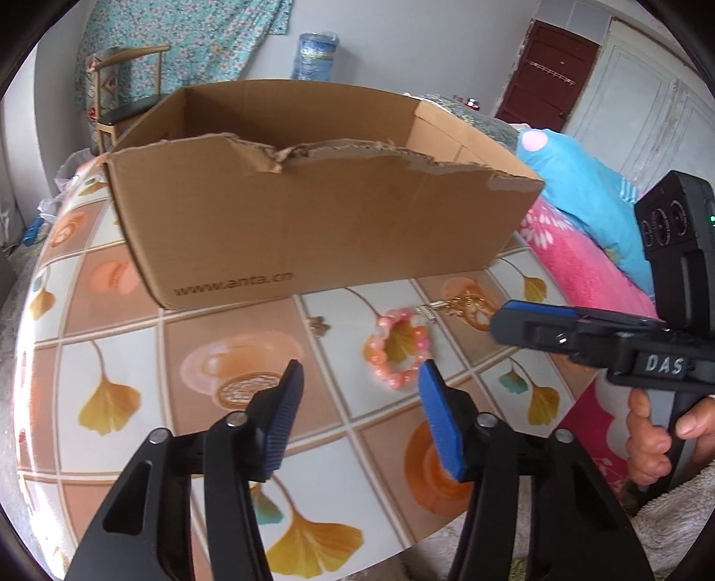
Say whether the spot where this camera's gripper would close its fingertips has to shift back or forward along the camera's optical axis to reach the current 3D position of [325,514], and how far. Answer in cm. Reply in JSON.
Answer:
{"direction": "back", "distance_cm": 2.4}

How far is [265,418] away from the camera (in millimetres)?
78

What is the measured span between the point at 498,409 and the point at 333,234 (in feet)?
0.53

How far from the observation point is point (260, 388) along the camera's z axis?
0.14 meters

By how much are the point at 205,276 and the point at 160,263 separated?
1.20 inches

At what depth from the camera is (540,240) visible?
0.36 meters

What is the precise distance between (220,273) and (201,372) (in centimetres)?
6.0

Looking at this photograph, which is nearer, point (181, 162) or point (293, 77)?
point (181, 162)

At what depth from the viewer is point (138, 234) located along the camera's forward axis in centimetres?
10.2

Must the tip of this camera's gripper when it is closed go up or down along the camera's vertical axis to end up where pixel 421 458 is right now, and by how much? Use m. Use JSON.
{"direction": "down", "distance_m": 0.055}

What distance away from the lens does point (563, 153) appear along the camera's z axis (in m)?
0.39

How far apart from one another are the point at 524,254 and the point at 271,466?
0.35m

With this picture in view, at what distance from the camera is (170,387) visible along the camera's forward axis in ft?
0.41

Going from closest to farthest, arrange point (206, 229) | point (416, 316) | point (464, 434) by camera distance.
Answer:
point (464, 434)
point (206, 229)
point (416, 316)

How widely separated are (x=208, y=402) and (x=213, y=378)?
15mm

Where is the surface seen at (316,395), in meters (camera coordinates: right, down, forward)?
(-0.024, 0.053, 0.148)

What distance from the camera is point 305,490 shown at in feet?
0.37

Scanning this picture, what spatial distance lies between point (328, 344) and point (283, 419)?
3.32 inches

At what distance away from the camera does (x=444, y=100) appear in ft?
1.97

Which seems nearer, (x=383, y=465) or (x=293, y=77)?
(x=383, y=465)

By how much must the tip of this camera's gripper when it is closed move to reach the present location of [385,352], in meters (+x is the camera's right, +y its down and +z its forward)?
(0.018, -0.001, 0.046)

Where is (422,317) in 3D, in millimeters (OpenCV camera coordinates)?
(48, 12, 203)

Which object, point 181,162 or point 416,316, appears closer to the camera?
point 181,162

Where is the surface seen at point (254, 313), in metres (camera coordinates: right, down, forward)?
(-0.068, 0.008, 0.173)

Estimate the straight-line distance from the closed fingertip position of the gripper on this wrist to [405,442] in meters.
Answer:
0.06

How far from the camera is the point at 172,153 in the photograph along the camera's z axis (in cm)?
8.2

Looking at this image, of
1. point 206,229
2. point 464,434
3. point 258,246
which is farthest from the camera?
point 258,246
